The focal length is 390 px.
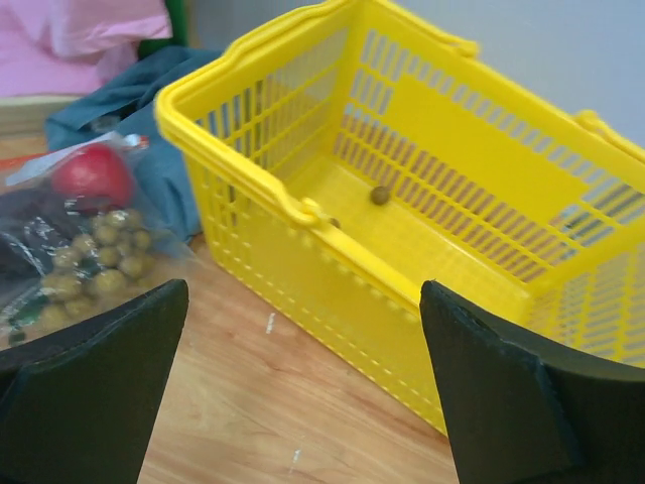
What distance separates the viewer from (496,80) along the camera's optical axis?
0.422 m

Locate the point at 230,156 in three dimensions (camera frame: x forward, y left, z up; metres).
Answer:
(0.264, 0.060, 0.056)

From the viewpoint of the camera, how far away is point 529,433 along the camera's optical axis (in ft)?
0.240

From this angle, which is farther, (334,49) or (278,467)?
(334,49)

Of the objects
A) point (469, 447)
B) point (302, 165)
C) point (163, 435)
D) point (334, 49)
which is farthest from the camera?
point (302, 165)

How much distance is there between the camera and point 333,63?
0.474 meters

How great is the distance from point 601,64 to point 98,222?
2.141 feet

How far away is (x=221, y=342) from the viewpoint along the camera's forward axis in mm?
436

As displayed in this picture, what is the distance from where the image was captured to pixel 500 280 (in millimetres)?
568

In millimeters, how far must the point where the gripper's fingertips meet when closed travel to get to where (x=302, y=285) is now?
214

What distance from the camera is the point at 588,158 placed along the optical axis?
1.378 feet

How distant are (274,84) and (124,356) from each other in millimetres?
343

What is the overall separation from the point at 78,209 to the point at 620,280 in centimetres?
56.7

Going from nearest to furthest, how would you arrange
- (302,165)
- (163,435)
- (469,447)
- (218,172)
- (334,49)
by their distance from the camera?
(469,447) < (218,172) < (163,435) < (334,49) < (302,165)

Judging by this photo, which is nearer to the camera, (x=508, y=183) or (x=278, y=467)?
(x=278, y=467)

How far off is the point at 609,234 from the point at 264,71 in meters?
0.429

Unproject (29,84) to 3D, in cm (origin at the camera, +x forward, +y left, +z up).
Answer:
(54.7, 40.9, 21.9)

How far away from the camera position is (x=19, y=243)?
1.136ft

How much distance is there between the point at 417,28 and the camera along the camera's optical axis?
1.418 ft

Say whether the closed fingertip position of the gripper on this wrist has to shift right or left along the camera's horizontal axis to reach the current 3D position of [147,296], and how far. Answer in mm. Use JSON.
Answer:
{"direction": "left", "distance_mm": 47}

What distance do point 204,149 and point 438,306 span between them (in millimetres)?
203

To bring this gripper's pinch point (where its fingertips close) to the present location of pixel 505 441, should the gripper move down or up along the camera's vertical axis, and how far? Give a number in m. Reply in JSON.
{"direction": "down", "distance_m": 0.023}

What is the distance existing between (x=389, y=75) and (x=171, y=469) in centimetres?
49.0

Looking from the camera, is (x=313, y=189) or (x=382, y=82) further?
(x=313, y=189)

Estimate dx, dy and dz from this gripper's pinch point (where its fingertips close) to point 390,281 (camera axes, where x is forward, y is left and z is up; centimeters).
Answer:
(10.2, -5.2, -0.8)

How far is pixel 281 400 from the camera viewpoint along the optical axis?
1.374 feet

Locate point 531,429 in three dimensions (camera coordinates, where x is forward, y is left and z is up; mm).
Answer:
(72, -40, -35)
